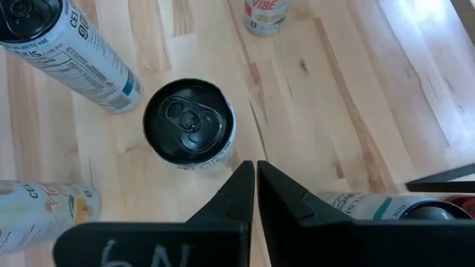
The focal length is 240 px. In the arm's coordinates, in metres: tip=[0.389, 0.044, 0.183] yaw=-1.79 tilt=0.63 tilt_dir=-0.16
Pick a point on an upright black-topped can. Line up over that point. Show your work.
Upright black-topped can: at (188, 122)
Spot straight below the gripper: (252, 188)
Offset right in the image ≈ -0.042 m
Offset up in the image ≈ 0.035 m
Image right, in the arm's axes = (cos(yaw), sin(yaw)) = (cos(-1.79), sin(-1.79)) = (-0.217, -0.976)
Image up, in the arm's axes = (-sin(yaw), cos(yaw)) = (0.976, -0.217)
Move = offset right · image right + offset up · image up = -0.042 · (-0.217, -0.976) + 0.035 · (0.976, -0.217) = (0.043, 0.033) m
Target = tip + move = (0.389, 0.044) + (0.043, 0.033) = (0.432, 0.077) m
Length of the move = √(0.043² + 0.033²) = 0.054 m
Lined up already (within 0.02 m)? 0.054 ≥ 0.02, so no
